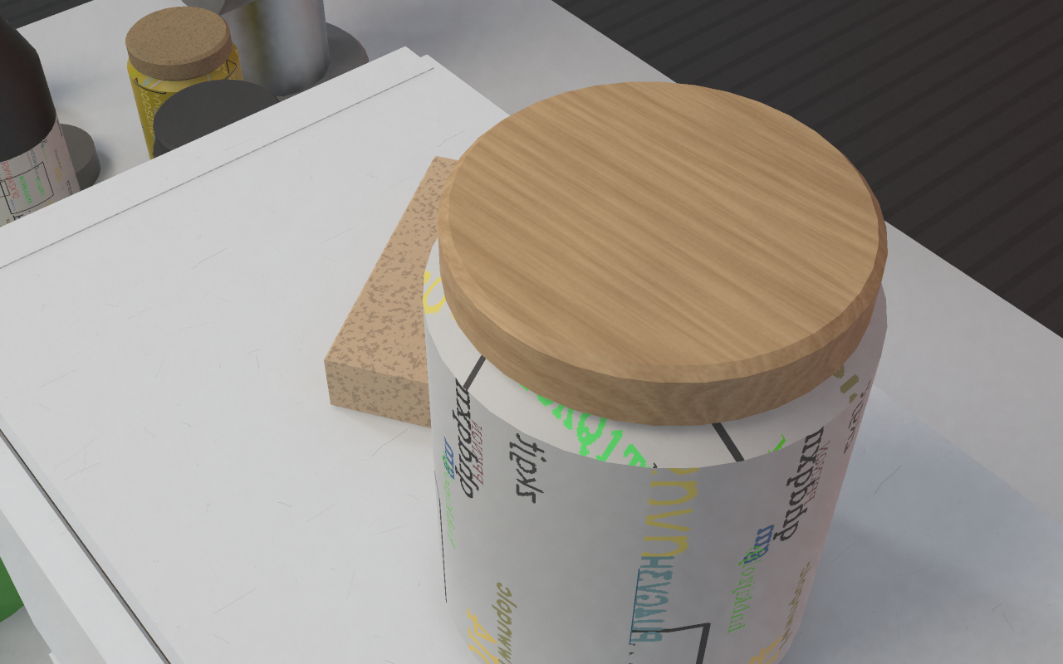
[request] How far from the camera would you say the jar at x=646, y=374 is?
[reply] about 21.4 centimeters
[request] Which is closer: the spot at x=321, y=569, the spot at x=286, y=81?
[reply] the spot at x=321, y=569
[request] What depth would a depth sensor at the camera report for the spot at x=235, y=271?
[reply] about 40.2 centimeters
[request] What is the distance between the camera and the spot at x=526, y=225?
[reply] about 23.7 centimeters
